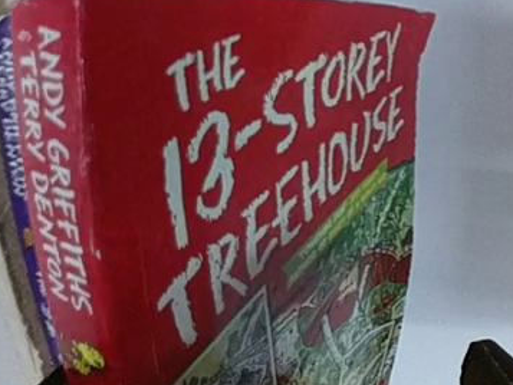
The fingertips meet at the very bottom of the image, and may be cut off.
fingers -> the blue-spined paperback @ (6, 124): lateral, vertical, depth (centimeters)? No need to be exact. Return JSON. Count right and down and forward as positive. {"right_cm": -7, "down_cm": -4, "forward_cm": 4}
